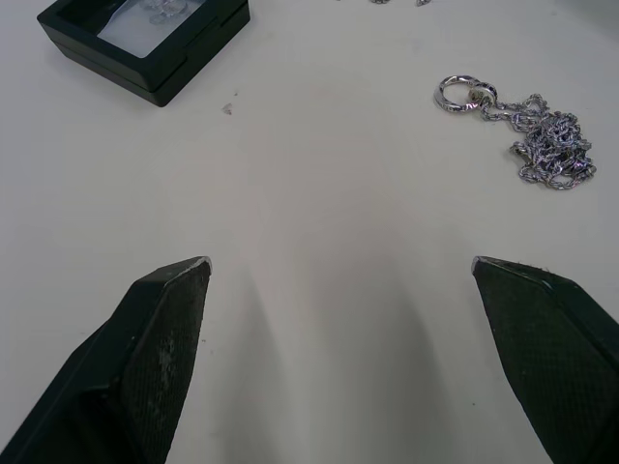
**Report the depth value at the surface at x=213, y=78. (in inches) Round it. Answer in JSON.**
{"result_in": 7}

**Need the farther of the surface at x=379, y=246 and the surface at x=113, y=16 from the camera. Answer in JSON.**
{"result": "surface at x=113, y=16"}

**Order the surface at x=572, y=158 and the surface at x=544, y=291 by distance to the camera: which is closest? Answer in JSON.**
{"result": "surface at x=544, y=291"}

